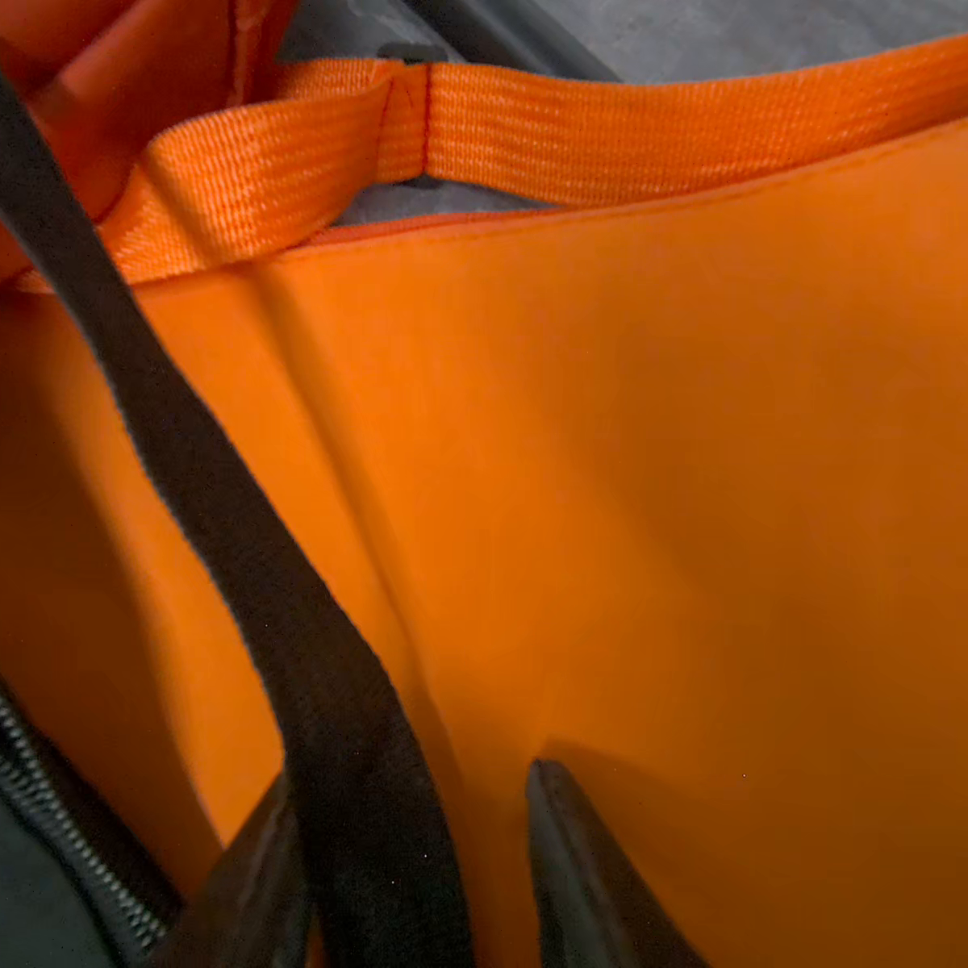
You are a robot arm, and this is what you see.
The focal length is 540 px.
Q1. Measure the sideways offset of the orange bag @ (727, 461) from the jaws. Report lengths in cm. Digits only. Use signs: + is left.
A1. -5.5

Q2. Along the approach vector, what's the offset from the TCP to the orange strap @ (248, 176) in cm? Digits only.
A2. 6.2

Q3. Approach-axis distance from fingertips to the orange bag @ (727, 461), please. Report lengths in cm. Digits only.
A3. 2.9

Q4. Operator check: the orange strap @ (248, 176) left or right of TCP?
A4. left

